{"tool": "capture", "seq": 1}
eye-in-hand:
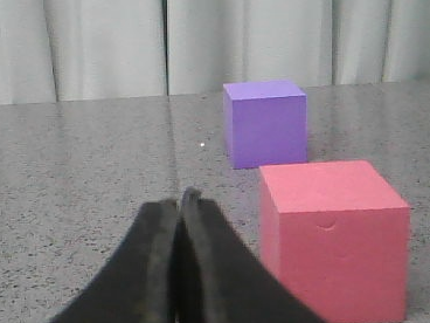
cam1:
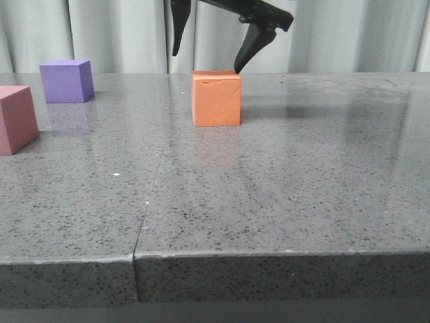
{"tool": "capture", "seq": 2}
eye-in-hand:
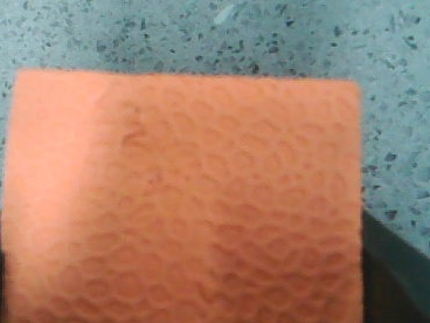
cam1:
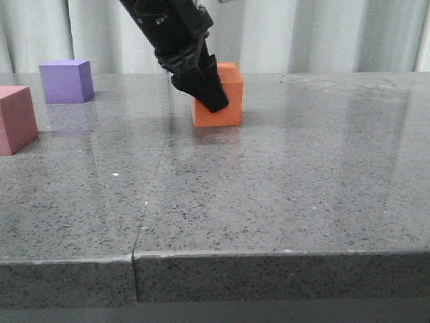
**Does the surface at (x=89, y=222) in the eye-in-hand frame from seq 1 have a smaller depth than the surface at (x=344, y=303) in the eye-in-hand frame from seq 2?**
no

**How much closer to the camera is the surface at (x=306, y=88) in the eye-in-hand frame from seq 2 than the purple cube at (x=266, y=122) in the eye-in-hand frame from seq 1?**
37.5 cm

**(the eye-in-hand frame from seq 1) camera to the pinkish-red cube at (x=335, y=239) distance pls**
27.6 cm

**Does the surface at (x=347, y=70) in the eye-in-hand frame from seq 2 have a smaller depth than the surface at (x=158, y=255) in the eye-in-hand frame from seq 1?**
no

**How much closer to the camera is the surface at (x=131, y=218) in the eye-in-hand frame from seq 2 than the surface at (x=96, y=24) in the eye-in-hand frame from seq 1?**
60.1 cm

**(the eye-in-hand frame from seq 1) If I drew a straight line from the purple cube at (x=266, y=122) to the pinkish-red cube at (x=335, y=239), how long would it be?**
20.6 cm

